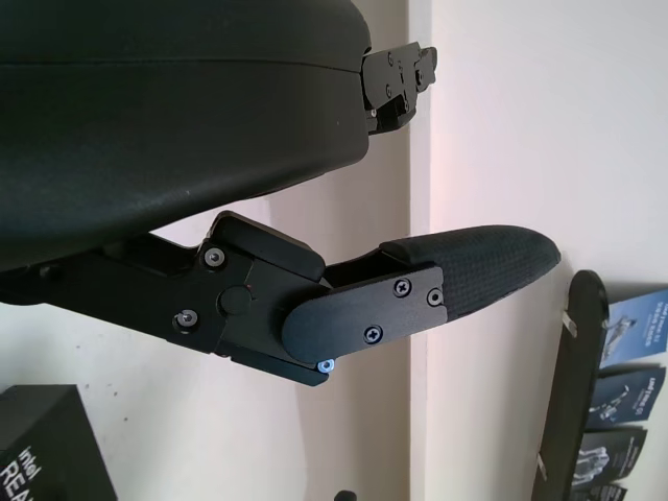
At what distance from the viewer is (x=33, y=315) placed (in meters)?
0.279

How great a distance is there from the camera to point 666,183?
41.9 centimetres
